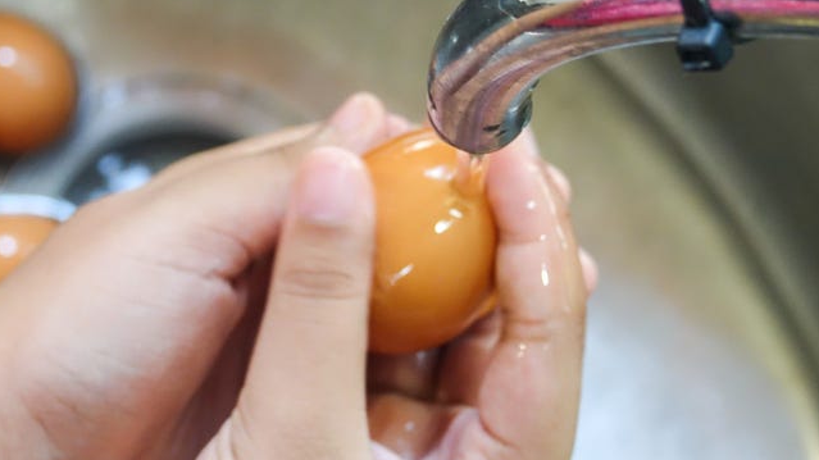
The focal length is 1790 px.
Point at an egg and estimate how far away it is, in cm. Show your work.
Position in the image: (427, 244)
Endpoints: (427, 128), (427, 346)
Size in the image = 346 - 128 = 218 px
Physical size ≈ 5.6 cm
Depth = focal length × physical size / size in the image = 1790 × 5.6 / 218 = 46.0 cm
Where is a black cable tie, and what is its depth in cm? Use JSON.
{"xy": [695, 1], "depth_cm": 33.2}
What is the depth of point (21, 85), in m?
0.601
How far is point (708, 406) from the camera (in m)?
0.601
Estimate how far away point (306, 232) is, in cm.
42.9
